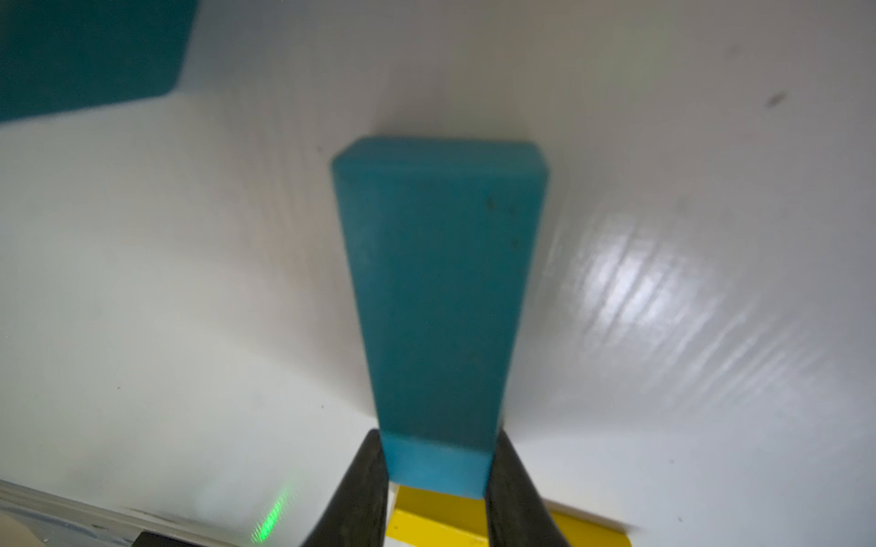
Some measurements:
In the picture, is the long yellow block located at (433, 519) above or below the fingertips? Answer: Below.
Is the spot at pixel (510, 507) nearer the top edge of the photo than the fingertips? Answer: No.
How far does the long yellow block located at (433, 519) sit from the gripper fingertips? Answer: 2.8 centimetres.
